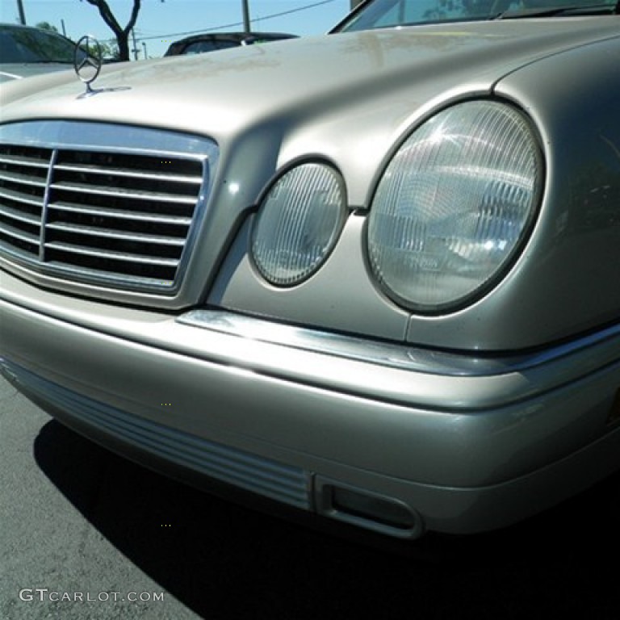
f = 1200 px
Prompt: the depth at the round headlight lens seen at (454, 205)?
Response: 1429 mm

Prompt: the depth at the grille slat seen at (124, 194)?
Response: 1608 mm

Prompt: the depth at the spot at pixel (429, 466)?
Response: 1372 mm

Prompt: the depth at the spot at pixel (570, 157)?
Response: 1417 mm

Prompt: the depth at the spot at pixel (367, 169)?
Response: 1476 mm

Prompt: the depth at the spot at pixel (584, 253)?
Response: 1420 mm

